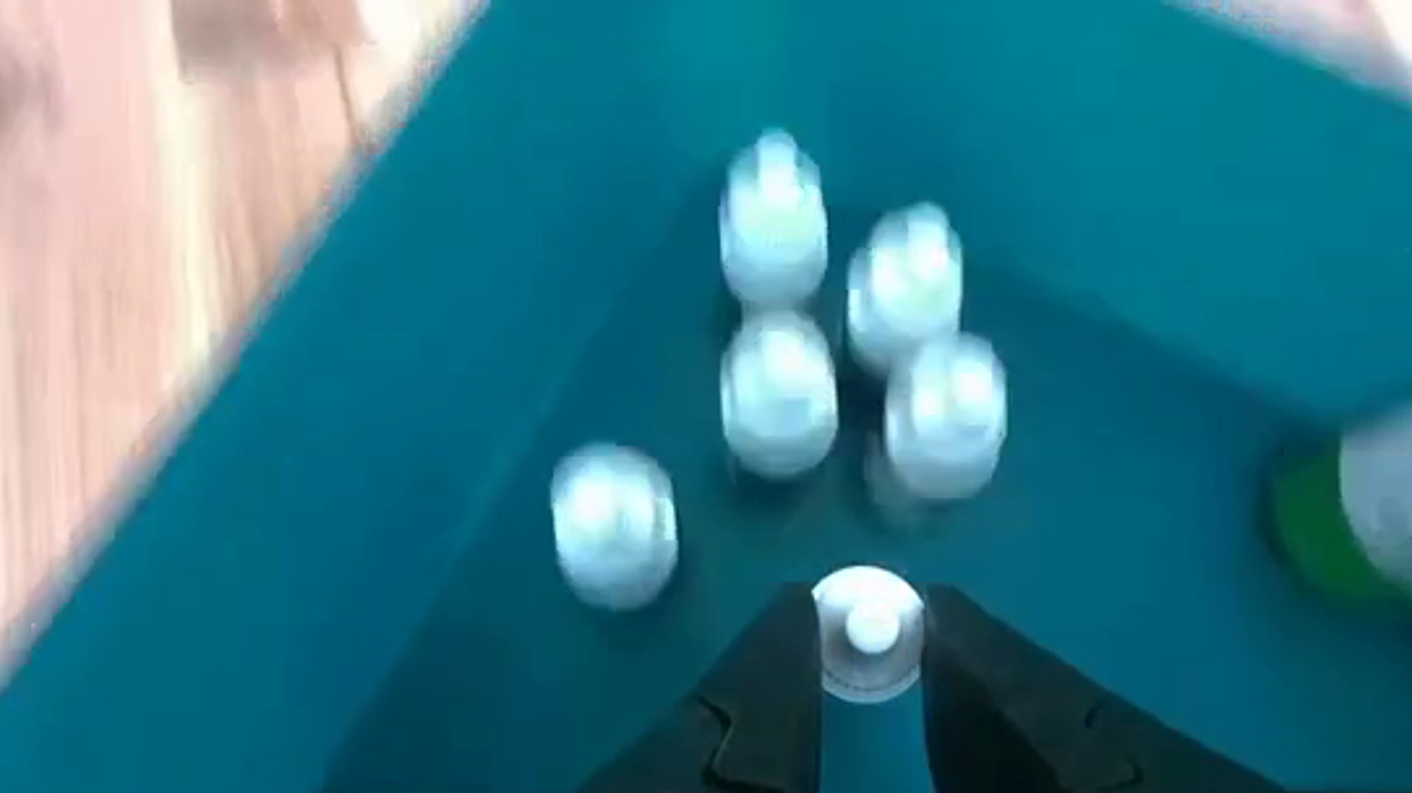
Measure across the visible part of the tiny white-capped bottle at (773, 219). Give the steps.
Real span ≈ 1.7 cm
Opposite edges: (721, 219), (826, 219)
Apparent span = 826 - 721 = 105 px
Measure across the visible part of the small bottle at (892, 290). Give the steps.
Real span ≈ 1.8 cm
Opposite edges: (849, 290), (961, 290)
Apparent span = 961 - 849 = 112 px
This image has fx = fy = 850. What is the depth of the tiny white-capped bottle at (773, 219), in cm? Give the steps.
Depth = focal length * real span / apparent span = 850 * 1.7 / 105 = 13.8 cm
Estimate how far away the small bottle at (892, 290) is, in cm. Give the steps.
Depth = focal length * real span / apparent span = 850 * 1.8 / 112 = 13.7 cm
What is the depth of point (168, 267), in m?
0.167
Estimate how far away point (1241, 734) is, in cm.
15.3
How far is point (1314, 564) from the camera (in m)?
0.151
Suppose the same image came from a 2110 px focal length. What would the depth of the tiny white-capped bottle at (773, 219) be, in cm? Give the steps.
Depth = focal length * real span / apparent span = 2110 * 1.7 / 105 = 34.2 cm
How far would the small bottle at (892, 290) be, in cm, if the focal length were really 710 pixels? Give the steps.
Depth = focal length * real span / apparent span = 710 * 1.8 / 112 = 11.4 cm
